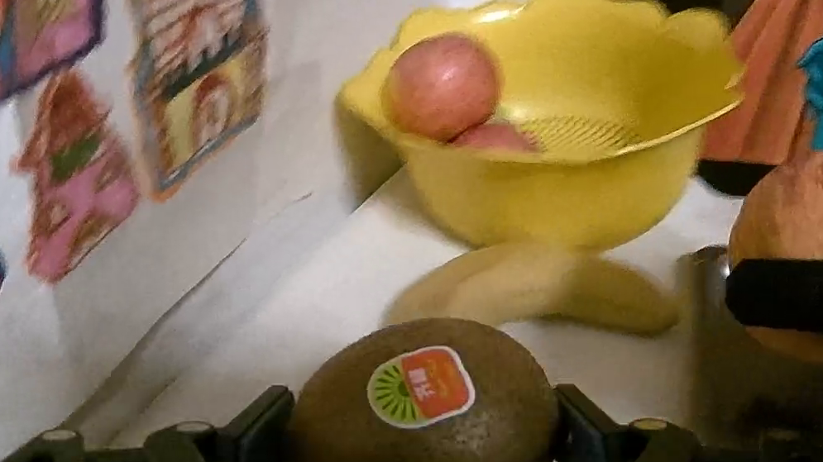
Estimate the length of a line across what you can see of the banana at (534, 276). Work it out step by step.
Physical size ≈ 3.6 cm
Endpoints: (532, 320), (536, 244)
Size in the image = √((536 - 532)² + (320 - 244)²) = 76 px
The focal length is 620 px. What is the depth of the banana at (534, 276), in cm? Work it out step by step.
Distance from the camera = focal length · physical size / size in the image = 620 · 3.6 / 76 = 29.4 cm
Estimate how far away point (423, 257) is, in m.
0.331
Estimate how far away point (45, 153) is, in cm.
14.6
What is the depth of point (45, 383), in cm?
15.9
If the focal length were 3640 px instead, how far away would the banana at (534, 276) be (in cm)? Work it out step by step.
Distance from the camera = focal length · physical size / size in the image = 3640 · 3.6 / 76 = 172.4 cm
